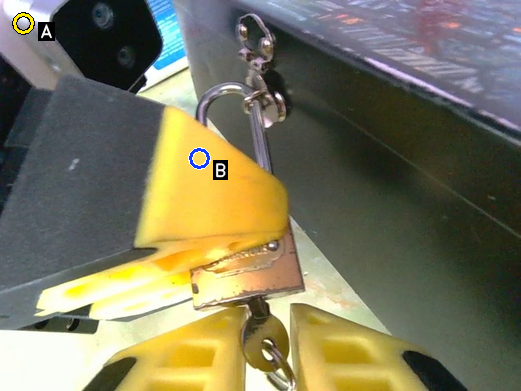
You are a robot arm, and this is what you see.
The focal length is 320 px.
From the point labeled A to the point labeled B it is 81 millimeters.
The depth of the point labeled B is 72 millimeters.
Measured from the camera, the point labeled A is 99 millimeters away.
